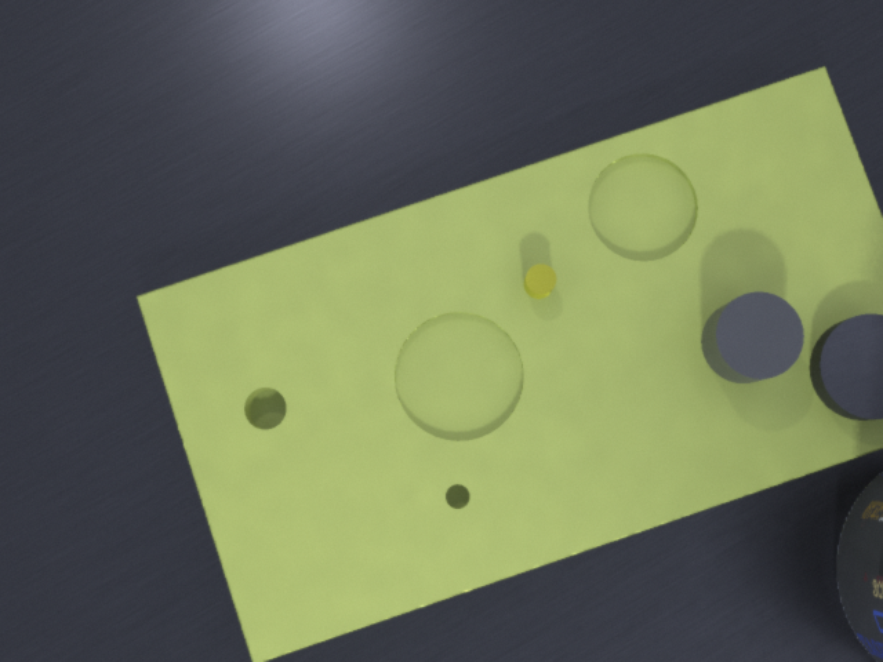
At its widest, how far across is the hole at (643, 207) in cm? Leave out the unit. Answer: 3.3
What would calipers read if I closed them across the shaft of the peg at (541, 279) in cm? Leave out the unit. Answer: 0.9
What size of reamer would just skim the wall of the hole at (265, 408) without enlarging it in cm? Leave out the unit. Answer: 1.2
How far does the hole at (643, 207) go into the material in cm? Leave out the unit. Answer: 0.4
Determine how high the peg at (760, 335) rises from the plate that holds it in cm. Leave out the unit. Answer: 2.1
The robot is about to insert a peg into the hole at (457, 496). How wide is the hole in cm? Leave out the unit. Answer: 0.7
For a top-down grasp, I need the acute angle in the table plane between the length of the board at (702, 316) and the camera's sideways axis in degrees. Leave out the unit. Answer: 19
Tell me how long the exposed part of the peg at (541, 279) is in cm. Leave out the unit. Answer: 1.1
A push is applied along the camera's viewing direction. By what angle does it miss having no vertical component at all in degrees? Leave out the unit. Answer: 84
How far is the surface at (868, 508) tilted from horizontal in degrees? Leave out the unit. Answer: 90
